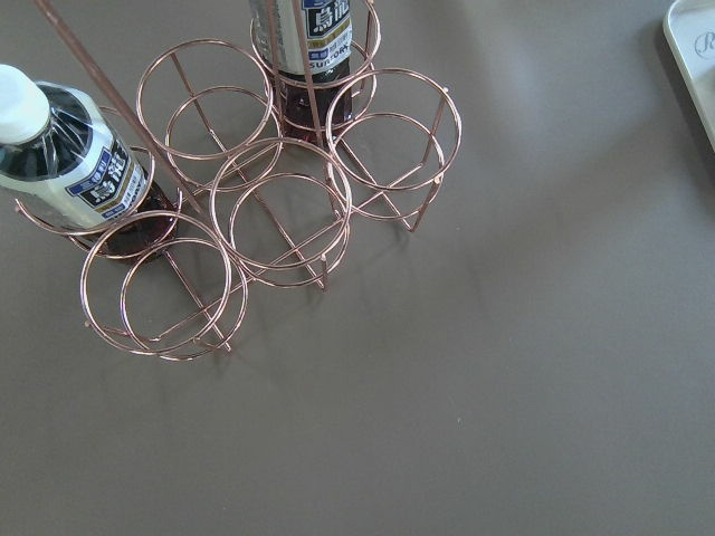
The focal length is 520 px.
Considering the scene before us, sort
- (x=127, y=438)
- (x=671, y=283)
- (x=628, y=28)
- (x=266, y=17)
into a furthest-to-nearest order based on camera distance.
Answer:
(x=628, y=28)
(x=671, y=283)
(x=127, y=438)
(x=266, y=17)

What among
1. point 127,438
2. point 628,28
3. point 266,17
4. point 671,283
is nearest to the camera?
point 266,17

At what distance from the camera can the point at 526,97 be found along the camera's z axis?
0.472m

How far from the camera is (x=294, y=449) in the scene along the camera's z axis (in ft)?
1.292

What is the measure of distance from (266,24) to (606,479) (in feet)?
1.321

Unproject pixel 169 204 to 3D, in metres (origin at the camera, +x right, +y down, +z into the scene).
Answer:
(-0.142, -0.050, 0.390)

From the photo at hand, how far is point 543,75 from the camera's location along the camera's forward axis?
0.478 meters

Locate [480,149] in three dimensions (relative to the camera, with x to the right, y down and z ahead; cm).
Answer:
(10.8, -10.8, 45.8)

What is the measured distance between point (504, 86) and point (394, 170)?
132 millimetres

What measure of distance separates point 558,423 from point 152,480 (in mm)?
312

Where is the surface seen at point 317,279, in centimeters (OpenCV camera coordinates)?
(-3.3, 0.7, 42.0)

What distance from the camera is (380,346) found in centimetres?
41.4

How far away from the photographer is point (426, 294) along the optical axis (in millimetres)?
426

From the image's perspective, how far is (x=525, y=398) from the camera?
41.0 cm

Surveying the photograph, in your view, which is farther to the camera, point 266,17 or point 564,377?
point 564,377

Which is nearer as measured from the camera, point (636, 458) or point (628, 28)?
point (636, 458)

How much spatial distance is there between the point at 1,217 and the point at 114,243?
0.137 meters

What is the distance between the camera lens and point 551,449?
402mm

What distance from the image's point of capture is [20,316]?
1.338ft

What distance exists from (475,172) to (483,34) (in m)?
0.141

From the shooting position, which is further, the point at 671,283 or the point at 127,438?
the point at 671,283

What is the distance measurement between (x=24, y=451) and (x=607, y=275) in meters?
0.479

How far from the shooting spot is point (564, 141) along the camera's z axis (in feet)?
1.519
